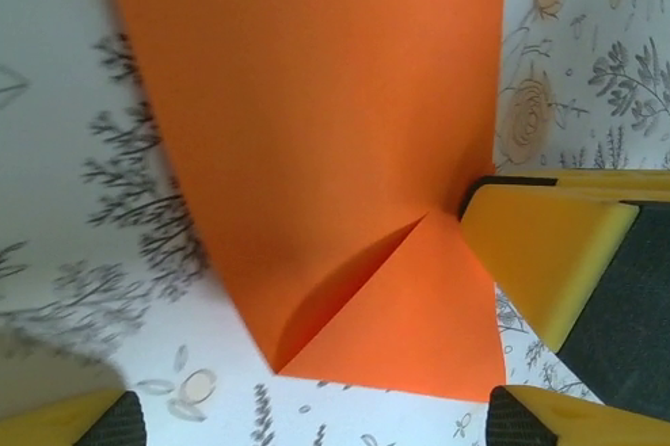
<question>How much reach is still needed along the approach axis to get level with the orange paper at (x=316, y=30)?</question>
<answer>35mm</answer>
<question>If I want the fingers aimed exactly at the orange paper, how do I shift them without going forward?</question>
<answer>0mm right, 60mm up</answer>
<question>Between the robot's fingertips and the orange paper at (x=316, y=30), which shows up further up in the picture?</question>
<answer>the orange paper at (x=316, y=30)</answer>
